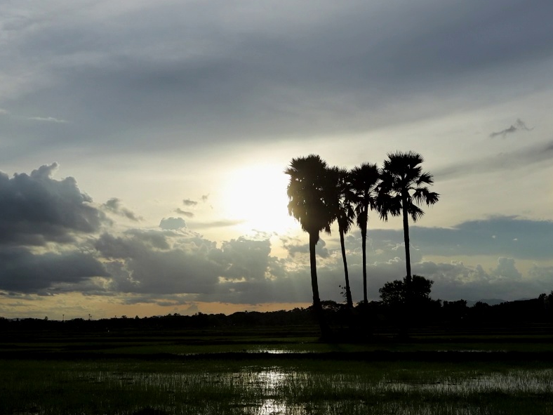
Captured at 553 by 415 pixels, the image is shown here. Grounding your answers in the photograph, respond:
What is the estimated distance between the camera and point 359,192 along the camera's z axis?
210ft

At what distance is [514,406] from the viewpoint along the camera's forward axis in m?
19.4

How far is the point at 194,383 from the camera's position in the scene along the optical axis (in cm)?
2679

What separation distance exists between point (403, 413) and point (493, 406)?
3.01 m

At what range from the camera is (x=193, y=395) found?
22.7m

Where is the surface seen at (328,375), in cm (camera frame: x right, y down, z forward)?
(235, 768, 2920)

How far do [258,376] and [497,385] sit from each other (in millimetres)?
10467

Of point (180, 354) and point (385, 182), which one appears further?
point (385, 182)

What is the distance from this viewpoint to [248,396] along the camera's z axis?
74.4 feet

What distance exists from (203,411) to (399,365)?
17504 millimetres

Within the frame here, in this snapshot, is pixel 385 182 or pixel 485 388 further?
pixel 385 182

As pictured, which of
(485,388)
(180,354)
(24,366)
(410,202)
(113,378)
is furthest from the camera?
(410,202)

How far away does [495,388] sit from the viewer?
2373 cm

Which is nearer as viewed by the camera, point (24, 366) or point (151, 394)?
point (151, 394)

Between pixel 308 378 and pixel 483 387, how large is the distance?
24.6 ft

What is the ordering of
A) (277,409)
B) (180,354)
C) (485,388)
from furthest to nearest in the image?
1. (180,354)
2. (485,388)
3. (277,409)

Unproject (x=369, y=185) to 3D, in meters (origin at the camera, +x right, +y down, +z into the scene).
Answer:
(9.17, -2.22, 62.85)

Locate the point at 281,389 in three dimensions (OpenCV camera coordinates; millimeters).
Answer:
(166, 7009, 24522)

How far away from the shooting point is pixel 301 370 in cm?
3181

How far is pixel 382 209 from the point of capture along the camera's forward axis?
6049cm

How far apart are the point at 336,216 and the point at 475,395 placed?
4178cm

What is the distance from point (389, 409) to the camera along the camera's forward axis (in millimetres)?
19102

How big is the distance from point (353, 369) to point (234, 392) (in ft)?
32.8
